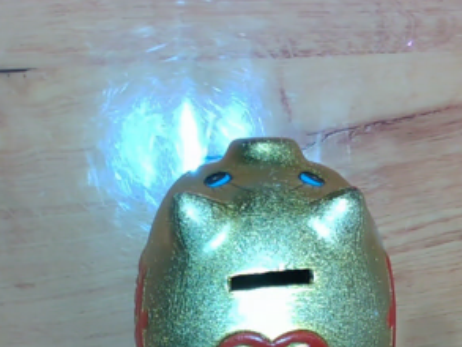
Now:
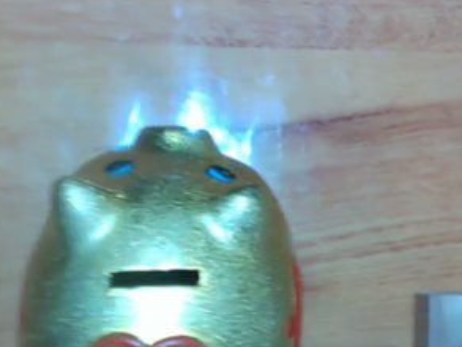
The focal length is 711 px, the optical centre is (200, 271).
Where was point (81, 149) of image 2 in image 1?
[161, 162]
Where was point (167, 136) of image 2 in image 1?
[260, 147]
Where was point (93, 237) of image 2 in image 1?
[211, 245]
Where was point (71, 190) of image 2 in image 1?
[186, 203]
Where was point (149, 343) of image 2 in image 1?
[271, 338]
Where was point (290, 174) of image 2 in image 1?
[360, 173]
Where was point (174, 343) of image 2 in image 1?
[294, 336]
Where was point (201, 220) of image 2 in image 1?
[307, 223]
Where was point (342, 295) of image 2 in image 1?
[416, 283]
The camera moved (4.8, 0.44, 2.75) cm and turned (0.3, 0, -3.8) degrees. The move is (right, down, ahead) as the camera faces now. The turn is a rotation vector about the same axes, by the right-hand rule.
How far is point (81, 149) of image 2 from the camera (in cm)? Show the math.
Match in image 1: (161, 162)
Lens distortion: small
Corrected for the turn = (161, 162) rotated by (-0.3, 0, 3.8) degrees = (168, 163)
Shift in x = 168 - 81 = 87 px
Pixels from centre = 168 - 200 = -32 px
Depth = (focal length * move right - pixels from centre * move ahead) / shift = (711 * 4.8 - (-32) * 2.75) / 87 = (3412.8 - (-88)) / 87 = 3500.8 / 87 = 40.2 cm
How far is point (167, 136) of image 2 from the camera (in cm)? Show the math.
Match in image 1: (260, 147)
Lens distortion: small
Corrected for the turn = (260, 147) rotated by (-0.3, 0, 3.8) degrees = (268, 155)
Shift in x = 268 - 167 = 101 px
Pixels from centre = 268 - 200 = 68 px
Depth = (focal length * move right - pixels from centre * move ahead) / shift = (711 * 4.8 - 68 * 2.75) / 101 = (3412.8 - 187) / 101 = 3225.8 / 101 = 31.9 cm
